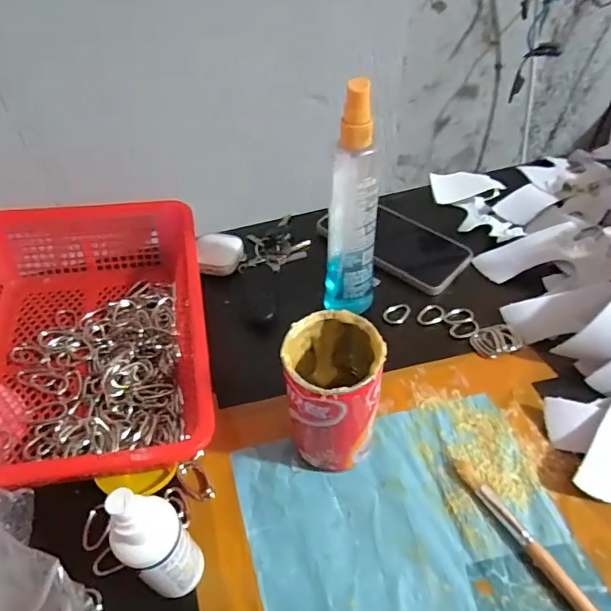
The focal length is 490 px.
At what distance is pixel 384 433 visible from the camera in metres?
0.39

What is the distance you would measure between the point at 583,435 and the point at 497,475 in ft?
0.25

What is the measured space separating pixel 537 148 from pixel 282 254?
489 millimetres

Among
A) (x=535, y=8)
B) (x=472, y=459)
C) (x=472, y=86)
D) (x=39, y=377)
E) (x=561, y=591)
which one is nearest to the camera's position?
(x=561, y=591)

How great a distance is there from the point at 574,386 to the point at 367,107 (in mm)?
289

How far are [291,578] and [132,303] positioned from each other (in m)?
0.29

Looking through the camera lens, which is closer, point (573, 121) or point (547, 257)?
point (547, 257)

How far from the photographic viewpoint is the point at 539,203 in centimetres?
53.9

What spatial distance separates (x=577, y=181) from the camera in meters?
0.54

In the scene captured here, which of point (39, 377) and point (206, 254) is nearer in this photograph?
point (39, 377)

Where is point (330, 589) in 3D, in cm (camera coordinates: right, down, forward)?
(1.7, 19.1, 31.5)

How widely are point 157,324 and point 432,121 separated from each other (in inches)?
18.89

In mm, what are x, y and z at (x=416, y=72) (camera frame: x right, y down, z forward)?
(139, -293, 635)

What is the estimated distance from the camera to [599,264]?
0.46 metres

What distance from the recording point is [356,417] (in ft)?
1.12

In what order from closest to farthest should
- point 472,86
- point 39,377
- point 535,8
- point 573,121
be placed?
point 39,377
point 535,8
point 472,86
point 573,121

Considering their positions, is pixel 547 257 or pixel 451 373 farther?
pixel 547 257

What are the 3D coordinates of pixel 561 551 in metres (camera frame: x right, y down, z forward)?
(0.176, 0.169, 0.329)

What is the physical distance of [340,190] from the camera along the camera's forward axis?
398 millimetres

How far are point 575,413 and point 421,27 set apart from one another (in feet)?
1.55

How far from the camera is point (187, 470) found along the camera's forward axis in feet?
1.23

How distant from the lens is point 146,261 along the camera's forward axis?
0.53 m

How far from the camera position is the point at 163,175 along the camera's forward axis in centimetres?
56.4
